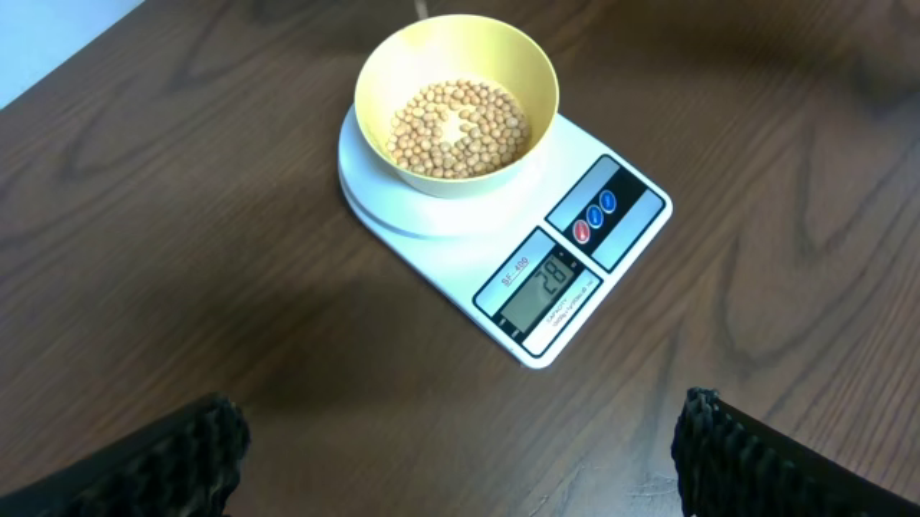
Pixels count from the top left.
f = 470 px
[request] Where is the bowl @ (457, 101) left-right relative to the gripper fingers, and how far in mm?
[reply] left: 4 mm
[request] Which vertical adjustment, up or down in the camera picture, aims the jaws straight at the bowl @ (457, 101)?
[reply] up
